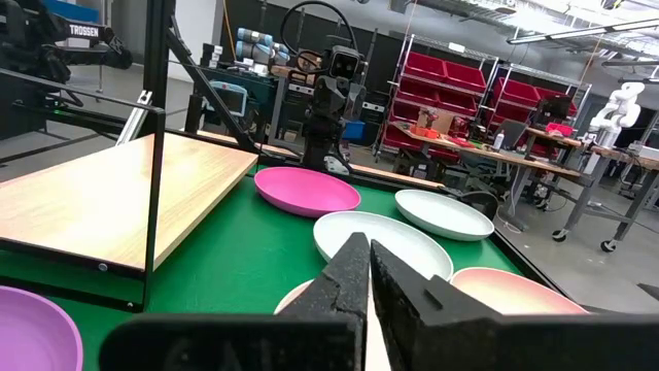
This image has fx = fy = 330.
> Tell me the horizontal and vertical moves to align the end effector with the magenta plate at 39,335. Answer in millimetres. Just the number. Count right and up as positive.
[-209, -116]
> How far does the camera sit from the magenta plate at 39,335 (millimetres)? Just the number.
224
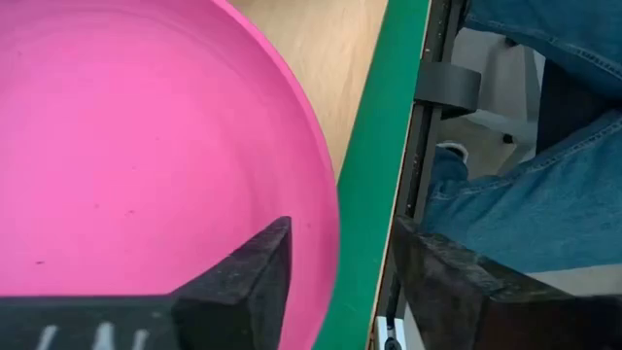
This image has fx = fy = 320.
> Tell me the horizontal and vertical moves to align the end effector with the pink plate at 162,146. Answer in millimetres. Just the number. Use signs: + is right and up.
[-76, 22]
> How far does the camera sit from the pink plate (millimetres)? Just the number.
137
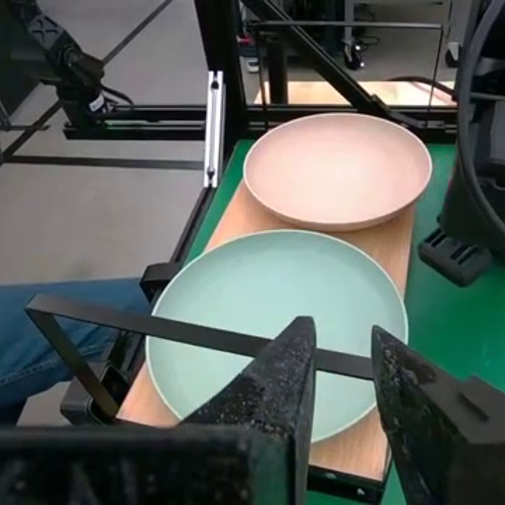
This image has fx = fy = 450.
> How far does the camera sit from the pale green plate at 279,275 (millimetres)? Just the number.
405
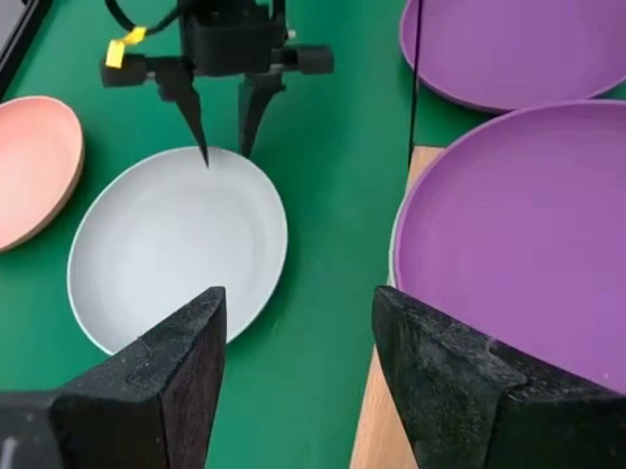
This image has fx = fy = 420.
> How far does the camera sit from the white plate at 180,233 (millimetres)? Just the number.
372
